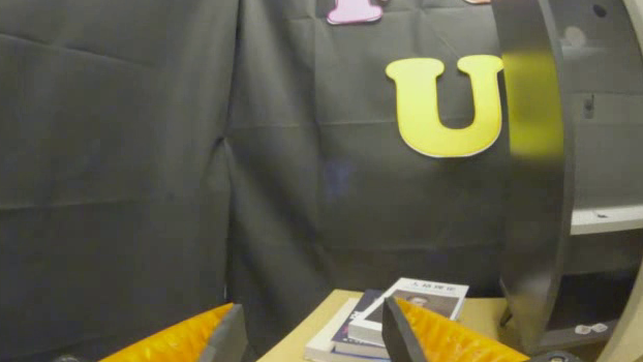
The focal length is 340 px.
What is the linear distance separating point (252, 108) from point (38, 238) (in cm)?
22.2

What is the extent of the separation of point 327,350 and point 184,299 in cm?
15.7

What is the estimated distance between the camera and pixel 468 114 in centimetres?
24.0

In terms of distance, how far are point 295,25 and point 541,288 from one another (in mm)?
313

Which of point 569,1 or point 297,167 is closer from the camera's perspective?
point 569,1

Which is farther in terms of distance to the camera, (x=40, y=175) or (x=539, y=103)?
(x=40, y=175)

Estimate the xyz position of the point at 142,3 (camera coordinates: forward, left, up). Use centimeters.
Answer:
(21.1, 15.2, 16.6)

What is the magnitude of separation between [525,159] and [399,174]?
0.120 meters

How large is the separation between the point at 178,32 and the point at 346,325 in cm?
29.2

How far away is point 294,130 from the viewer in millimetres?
284

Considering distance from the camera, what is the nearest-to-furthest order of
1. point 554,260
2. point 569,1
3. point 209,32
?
1. point 554,260
2. point 569,1
3. point 209,32

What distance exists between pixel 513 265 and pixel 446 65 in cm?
18.6

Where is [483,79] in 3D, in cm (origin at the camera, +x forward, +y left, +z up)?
(23.1, -13.1, 9.0)

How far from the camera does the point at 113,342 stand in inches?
7.79

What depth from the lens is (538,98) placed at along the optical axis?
115 millimetres

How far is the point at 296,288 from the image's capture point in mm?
294

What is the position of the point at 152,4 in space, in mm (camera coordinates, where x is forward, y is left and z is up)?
(220, 147, 170)

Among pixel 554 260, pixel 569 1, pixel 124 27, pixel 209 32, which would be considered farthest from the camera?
pixel 209 32

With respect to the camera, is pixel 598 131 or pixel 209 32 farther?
pixel 209 32

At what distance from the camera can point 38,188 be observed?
0.520 feet

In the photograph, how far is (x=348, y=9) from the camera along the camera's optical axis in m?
0.277

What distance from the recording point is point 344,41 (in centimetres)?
27.7

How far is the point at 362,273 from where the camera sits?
0.895ft
